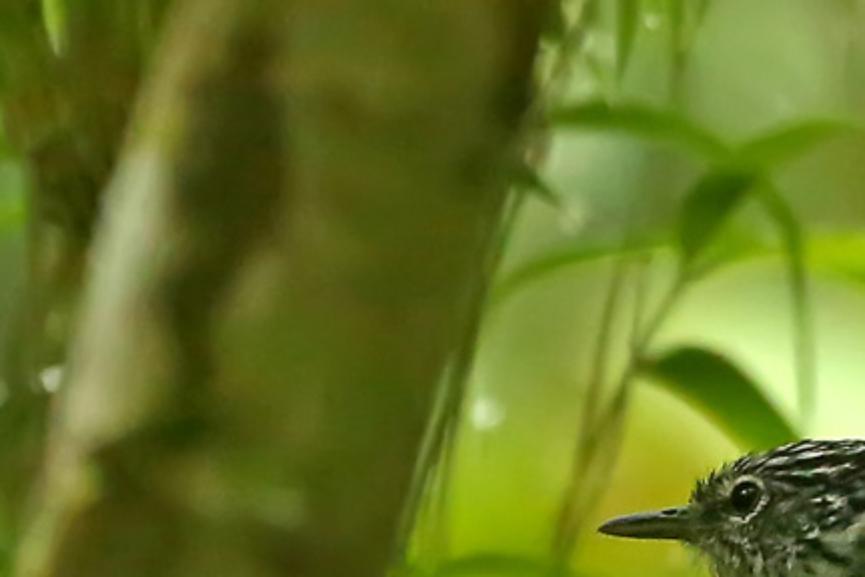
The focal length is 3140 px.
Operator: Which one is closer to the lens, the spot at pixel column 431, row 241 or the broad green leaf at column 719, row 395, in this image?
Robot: the spot at pixel column 431, row 241
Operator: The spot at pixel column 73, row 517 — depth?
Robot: 13.3 in
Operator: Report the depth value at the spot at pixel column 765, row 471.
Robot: 25.7 in
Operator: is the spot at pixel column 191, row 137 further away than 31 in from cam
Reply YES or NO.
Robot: NO
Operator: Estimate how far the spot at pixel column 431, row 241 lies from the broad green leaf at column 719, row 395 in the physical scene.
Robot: 9.3 in
